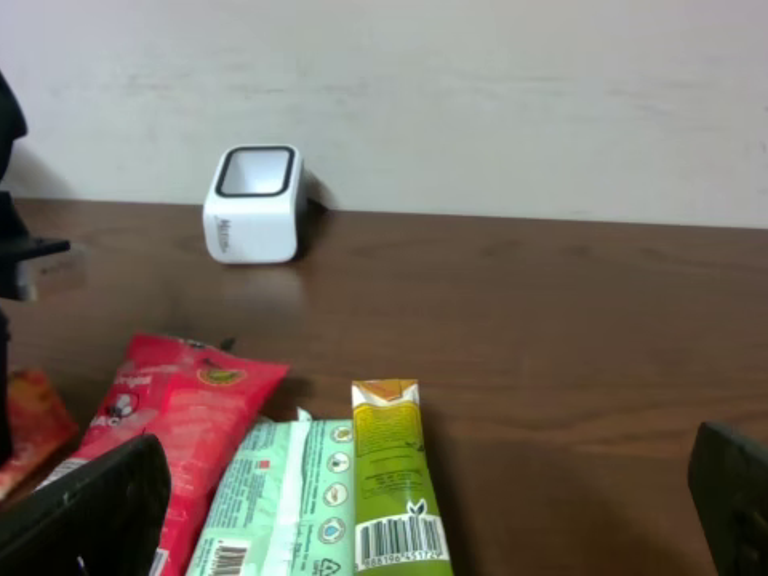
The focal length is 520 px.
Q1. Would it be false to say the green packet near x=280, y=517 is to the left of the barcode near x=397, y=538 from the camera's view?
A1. No.

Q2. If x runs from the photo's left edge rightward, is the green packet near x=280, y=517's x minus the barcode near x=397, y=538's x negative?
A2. Yes.

